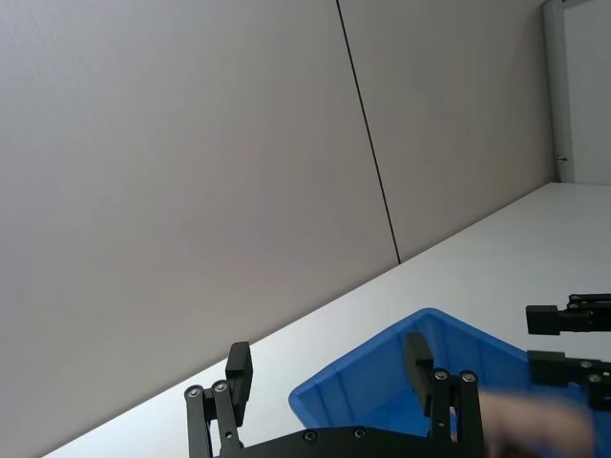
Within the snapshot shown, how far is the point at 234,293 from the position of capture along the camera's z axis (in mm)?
527

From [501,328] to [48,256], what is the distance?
52.3 centimetres

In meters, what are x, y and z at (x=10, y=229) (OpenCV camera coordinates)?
(-0.315, 0.006, 0.394)

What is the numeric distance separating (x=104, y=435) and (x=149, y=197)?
0.287 metres

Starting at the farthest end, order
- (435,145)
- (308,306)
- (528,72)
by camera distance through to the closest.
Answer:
(528,72) → (435,145) → (308,306)

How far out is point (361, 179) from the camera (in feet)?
1.958

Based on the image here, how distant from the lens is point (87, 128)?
42.0 centimetres

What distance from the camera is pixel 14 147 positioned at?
1.285 ft

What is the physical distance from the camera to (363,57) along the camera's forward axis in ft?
1.850

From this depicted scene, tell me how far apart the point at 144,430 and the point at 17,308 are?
0.645ft

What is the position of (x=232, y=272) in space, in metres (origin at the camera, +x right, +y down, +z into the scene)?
(-0.103, 0.068, 0.521)

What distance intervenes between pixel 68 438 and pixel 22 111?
38.2cm

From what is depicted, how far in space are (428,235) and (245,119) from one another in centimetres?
38.4

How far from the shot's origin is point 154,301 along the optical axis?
1.560ft

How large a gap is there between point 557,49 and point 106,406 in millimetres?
927

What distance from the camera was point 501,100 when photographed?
0.699 m

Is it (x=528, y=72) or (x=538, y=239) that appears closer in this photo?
(x=538, y=239)

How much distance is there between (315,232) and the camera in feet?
1.882

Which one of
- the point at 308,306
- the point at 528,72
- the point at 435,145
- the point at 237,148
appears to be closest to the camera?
the point at 237,148

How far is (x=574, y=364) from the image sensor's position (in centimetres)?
18.7

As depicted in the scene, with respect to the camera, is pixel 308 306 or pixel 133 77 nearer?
pixel 133 77

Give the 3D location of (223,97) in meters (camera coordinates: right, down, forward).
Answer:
(-0.107, -0.162, 0.484)

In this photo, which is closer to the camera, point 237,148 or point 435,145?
point 237,148
